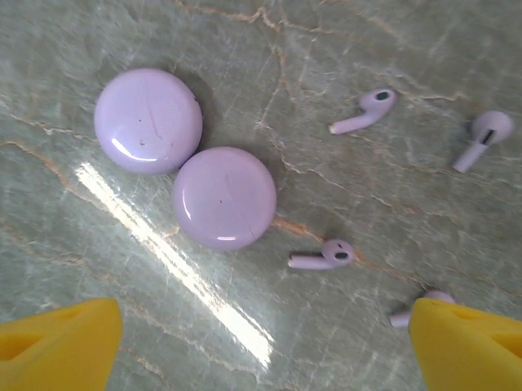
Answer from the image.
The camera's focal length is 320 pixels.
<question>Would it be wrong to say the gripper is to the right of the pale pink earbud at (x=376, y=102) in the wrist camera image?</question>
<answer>Yes</answer>
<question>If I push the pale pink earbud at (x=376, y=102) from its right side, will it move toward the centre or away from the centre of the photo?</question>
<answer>Toward the centre</answer>
